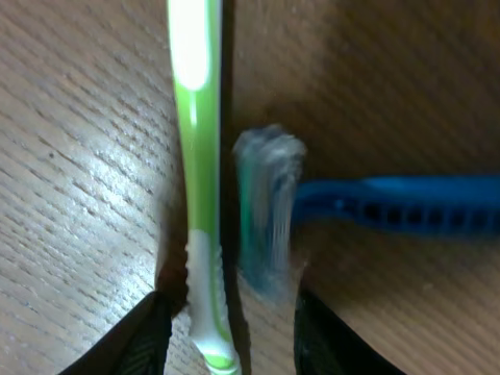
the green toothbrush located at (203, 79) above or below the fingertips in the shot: Above.
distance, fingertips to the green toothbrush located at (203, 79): 6 cm.
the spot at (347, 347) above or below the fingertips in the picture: Below.
